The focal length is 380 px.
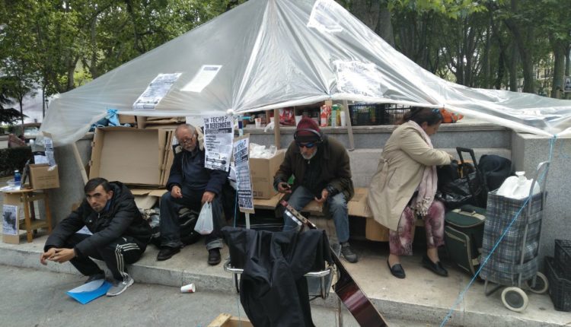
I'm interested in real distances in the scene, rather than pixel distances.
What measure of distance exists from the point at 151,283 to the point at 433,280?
2.95 metres

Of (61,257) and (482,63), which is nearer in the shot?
(61,257)

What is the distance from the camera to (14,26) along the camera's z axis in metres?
9.96

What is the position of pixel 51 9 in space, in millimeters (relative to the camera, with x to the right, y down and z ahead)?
(-6435, -4238, 10359)

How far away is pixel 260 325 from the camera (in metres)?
2.19

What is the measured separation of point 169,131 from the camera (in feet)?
19.0

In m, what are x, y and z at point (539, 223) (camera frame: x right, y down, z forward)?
(2.09, 0.49, 3.10)

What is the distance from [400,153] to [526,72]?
15370 mm

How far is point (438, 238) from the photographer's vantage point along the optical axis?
3.63m

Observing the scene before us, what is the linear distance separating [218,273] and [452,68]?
23546 mm

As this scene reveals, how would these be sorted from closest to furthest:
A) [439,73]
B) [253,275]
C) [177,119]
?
[253,275] → [177,119] → [439,73]

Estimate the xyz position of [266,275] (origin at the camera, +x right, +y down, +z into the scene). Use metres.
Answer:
(-0.10, 0.63, 2.10)

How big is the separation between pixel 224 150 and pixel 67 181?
325cm

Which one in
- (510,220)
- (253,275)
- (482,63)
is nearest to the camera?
(253,275)

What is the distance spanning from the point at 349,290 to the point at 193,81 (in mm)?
2408

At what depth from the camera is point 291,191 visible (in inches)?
167

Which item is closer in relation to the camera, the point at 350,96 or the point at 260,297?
the point at 260,297

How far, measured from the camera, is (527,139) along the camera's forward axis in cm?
335

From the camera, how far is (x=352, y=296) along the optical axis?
2311 mm

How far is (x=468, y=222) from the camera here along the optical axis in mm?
3375

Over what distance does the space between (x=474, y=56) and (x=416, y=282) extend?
23211 millimetres

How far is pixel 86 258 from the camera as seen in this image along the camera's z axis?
3938 millimetres
